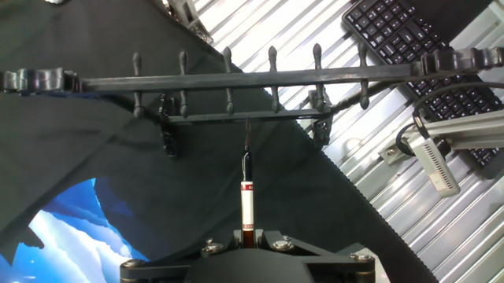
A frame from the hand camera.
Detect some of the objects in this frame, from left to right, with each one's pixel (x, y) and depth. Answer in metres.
black rack: [127, 93]; 0.274 m
black keyboard: [394, 31]; 0.622 m

